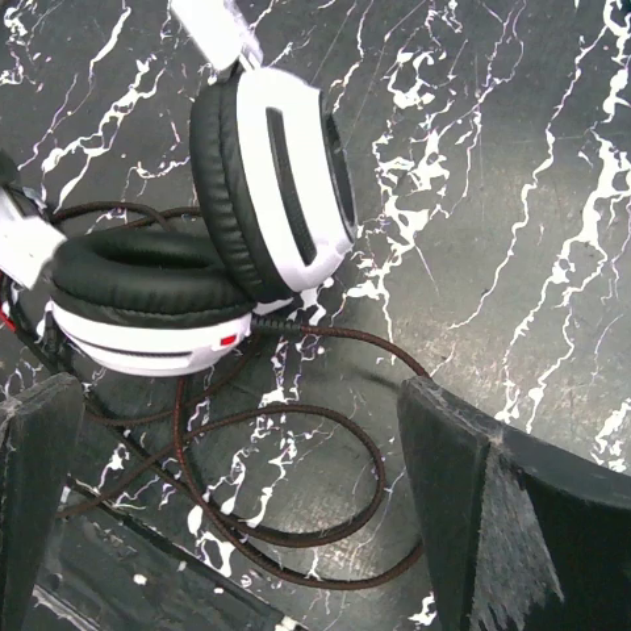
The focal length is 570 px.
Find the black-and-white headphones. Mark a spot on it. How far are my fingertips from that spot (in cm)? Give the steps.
Where the fingertips would meet: at (236, 389), depth ≈ 14.9 cm
Black-and-white headphones: at (155, 292), depth ≈ 22.6 cm
Forward = object depth - fingertip depth = 22.6 - 14.9 = 7.7 cm
Right of the fingertips ≈ -3.6 cm
Down from the fingertips ≈ -2.9 cm
Distance = √(forward² + right² + down²) = √(7.7² + (-3.6)² + (-2.9)²) = 9.0 cm
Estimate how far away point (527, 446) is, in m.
0.095
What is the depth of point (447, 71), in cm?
36.1
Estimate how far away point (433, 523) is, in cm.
12.0
